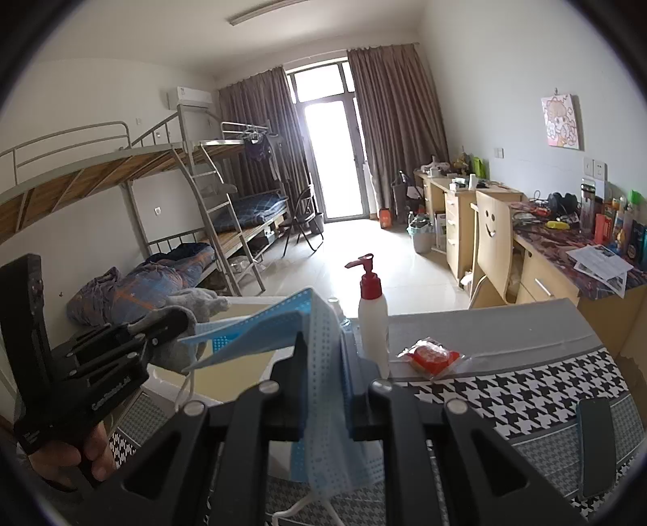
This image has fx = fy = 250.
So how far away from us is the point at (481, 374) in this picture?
Its depth is about 11.7 in.

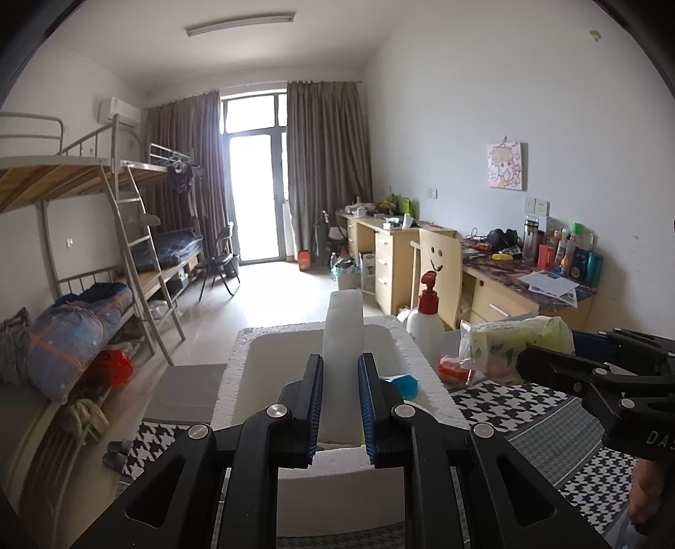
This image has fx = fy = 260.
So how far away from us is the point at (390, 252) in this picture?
Its depth is about 71.8 in.

